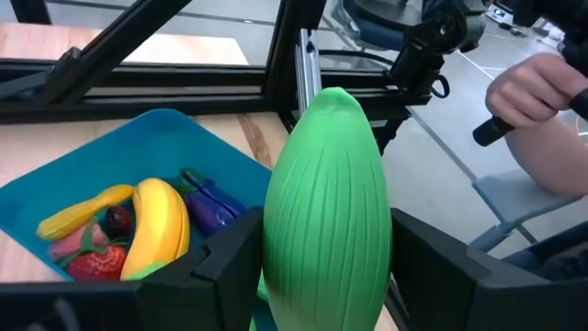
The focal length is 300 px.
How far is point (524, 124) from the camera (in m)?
0.396
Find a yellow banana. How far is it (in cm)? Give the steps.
Position in the image: (162, 231)
Edges: (136, 228), (188, 236)
Apparent span = √((188 - 136)² + (236 - 228)²) = 53 px
Actual span ≈ 3.4 cm
Distance from the camera = focal length · actual span / apparent span = 300 · 3.4 / 53 = 19.2 cm
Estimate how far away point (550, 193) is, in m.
0.535
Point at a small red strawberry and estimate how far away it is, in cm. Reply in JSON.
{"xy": [95, 266], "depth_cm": 18.0}
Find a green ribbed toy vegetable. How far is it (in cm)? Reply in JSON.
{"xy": [327, 222], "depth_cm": 8.4}
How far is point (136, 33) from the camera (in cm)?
24.5
